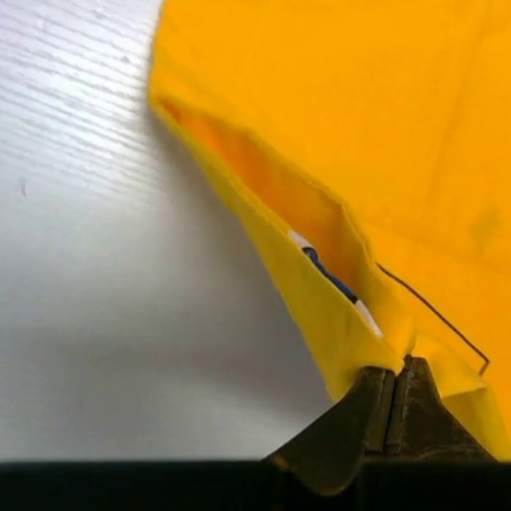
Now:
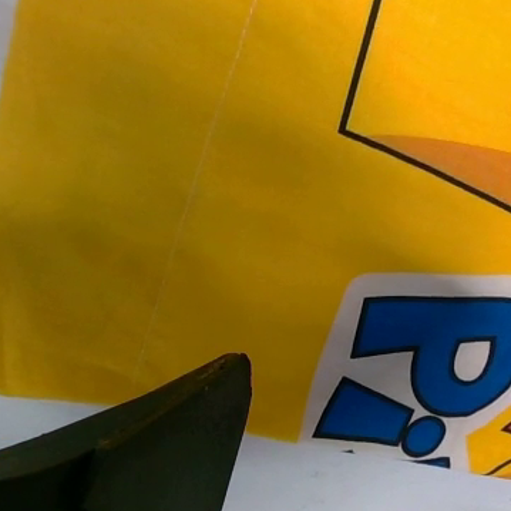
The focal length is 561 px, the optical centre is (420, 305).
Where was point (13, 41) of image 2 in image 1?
out of view
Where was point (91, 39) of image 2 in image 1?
out of view
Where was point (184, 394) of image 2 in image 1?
on the gripper
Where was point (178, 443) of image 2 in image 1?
on the gripper
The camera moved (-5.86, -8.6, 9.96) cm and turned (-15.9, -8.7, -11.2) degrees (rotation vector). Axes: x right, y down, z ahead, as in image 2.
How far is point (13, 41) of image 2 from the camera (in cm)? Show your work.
Match in image 1: out of view, so can't triangulate
Estimated depth ~ 11.9 cm
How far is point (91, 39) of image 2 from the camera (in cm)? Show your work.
Match in image 1: out of view, so can't triangulate
Estimated depth ~ 12.3 cm
